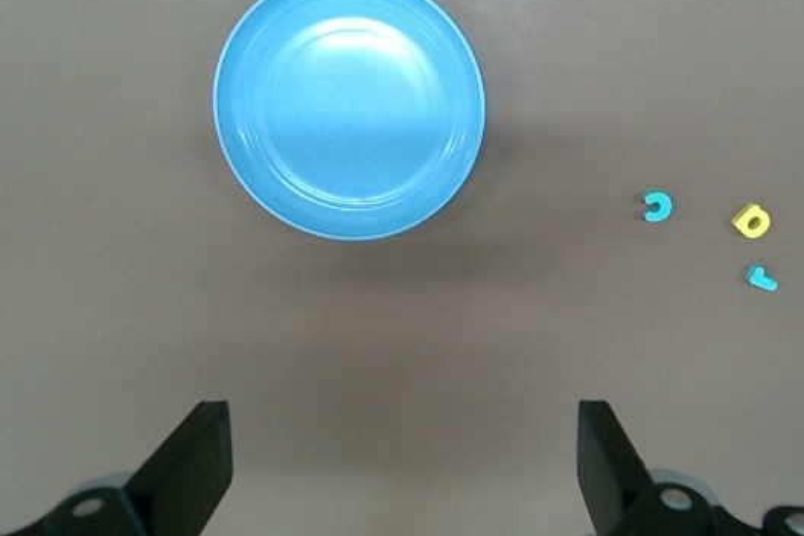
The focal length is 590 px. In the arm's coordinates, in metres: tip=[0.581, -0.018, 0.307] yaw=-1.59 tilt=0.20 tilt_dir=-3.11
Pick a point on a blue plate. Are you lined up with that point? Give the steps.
Blue plate: pixel (352, 104)
Going straight down, the gripper lands at: (425, 159)
Gap right in the image ≈ -0.055 m
Gap up in the image ≈ 0.043 m
Image right, in the arm's axes = (cos(yaw), sin(yaw)) = (cos(-1.59), sin(-1.59)) = (-0.019, -1.000)
Image up, in the arm's axes = (-sin(yaw), cos(yaw)) = (1.000, -0.019)
Move = gap right × image right + gap up × image up = -0.055 × (-0.019, -1.000) + 0.043 × (1.000, -0.019) = (0.044, 0.054) m
New position = tip + move = (0.581, -0.018) + (0.044, 0.054) = (0.625, 0.036) m
Distance to move = √(0.044² + 0.054²) = 0.070 m
Lined up (within 0.02 m)? 0.070 ≥ 0.02, so no
